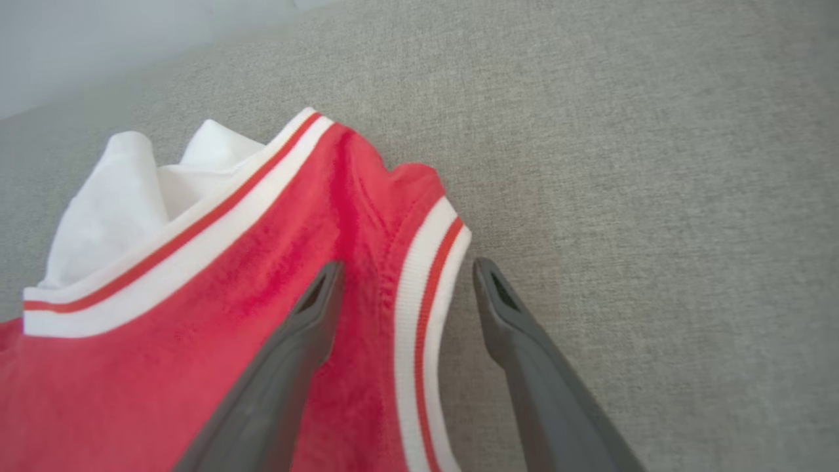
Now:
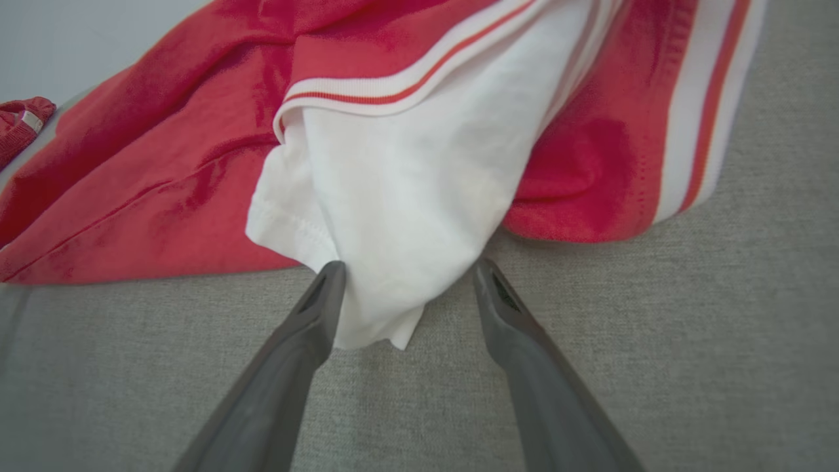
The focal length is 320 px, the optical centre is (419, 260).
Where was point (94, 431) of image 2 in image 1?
out of view
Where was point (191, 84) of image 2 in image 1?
out of view
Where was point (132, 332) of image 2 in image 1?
out of view
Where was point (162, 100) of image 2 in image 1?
out of view
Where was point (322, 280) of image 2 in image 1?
on the gripper
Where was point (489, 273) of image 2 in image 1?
on the gripper
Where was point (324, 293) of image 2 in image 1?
on the gripper
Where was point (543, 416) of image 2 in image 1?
on the gripper
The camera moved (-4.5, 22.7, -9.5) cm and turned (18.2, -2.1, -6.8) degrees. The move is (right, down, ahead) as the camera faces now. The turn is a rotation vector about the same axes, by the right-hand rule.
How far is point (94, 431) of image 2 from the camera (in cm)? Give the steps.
In image 1: out of view, so can't triangulate
Depth ≈ 14.6 cm
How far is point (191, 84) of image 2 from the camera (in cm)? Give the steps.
In image 1: out of view, so can't triangulate
Depth ≈ 16.3 cm
